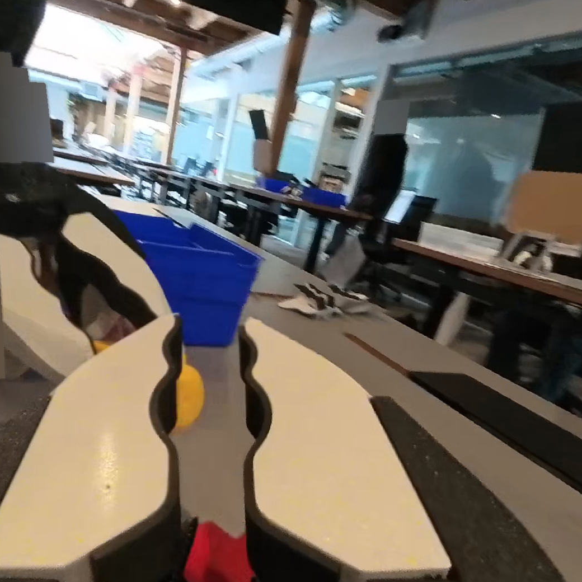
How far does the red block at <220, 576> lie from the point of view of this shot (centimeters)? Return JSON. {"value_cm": 16.5}
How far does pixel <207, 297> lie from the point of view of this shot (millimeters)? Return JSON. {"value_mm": 450}
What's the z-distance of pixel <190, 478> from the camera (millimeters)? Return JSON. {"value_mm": 257}
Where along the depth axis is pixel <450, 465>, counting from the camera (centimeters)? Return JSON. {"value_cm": 8.0}
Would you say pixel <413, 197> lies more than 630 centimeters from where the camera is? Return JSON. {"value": false}
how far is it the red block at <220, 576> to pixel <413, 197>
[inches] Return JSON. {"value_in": 161.6}
